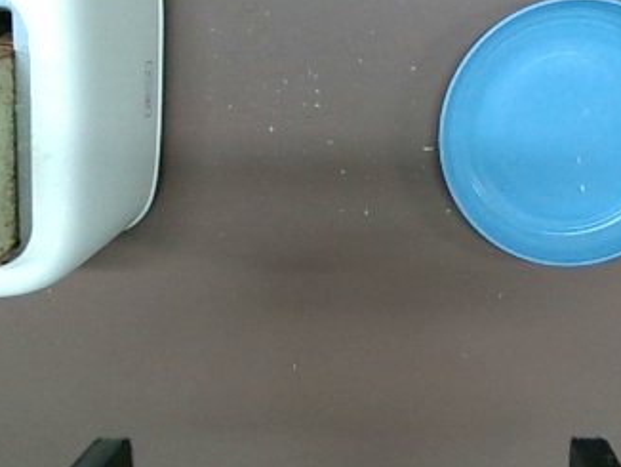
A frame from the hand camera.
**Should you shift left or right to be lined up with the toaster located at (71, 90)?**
Left, as far as I can tell.

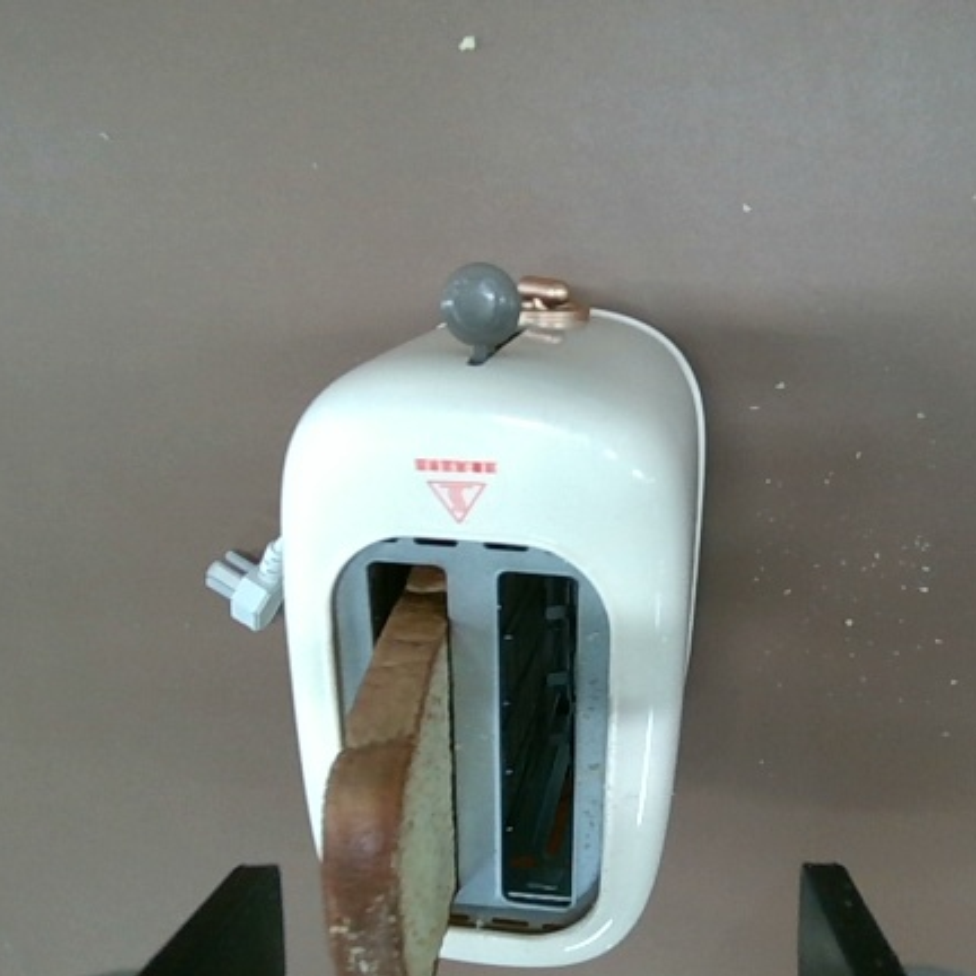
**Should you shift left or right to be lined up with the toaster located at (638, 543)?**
Right, as far as I can tell.

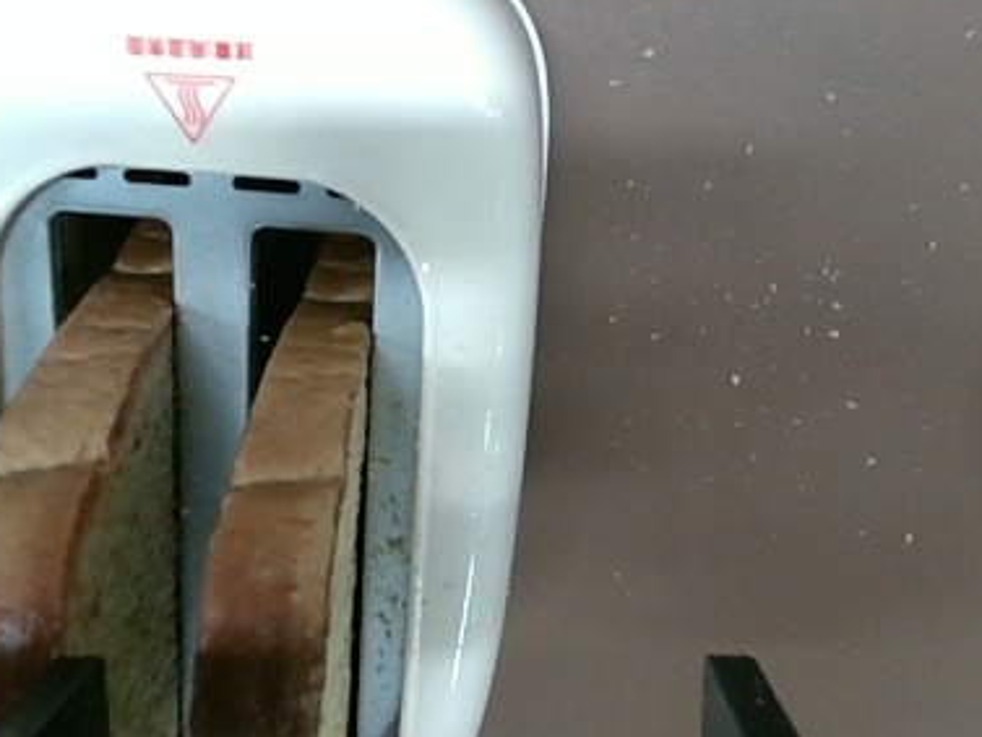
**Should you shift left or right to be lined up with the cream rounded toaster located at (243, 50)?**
Left, as far as I can tell.

